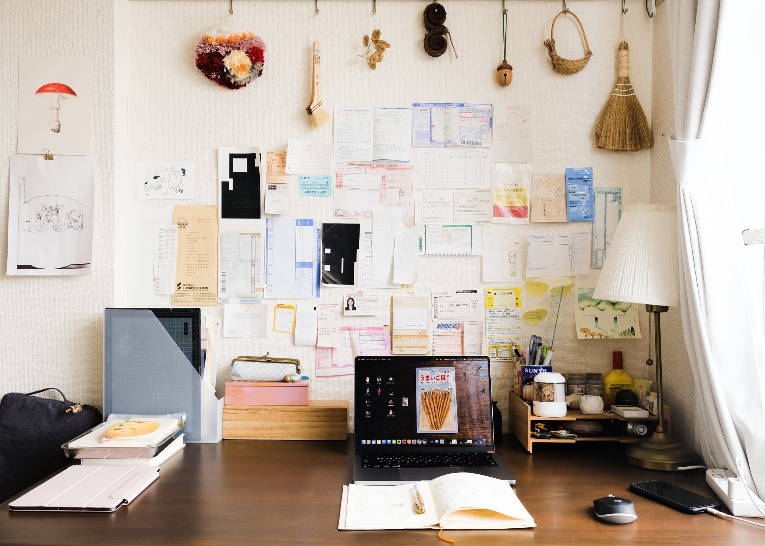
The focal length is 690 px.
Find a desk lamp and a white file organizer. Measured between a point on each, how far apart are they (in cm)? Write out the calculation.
Desk lamp: pixel (658, 291), depth ≈ 136.6 cm
White file organizer: pixel (155, 376), depth ≈ 156.1 cm
Gap in the image plane ≈ 108.3 cm
Depth gap = 156.1 - 136.6 = 19.5 cm
Total distance = √(gap in the image plane² + depth gap²) = √(108.3² + 19.5²) = 110.0 cm
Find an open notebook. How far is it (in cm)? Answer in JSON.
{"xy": [438, 503], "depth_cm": 121.2}
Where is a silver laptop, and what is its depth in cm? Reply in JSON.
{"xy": [422, 419], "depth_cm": 146.9}
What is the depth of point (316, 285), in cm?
166.0
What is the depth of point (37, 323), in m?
1.599
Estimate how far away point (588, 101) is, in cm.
166.2
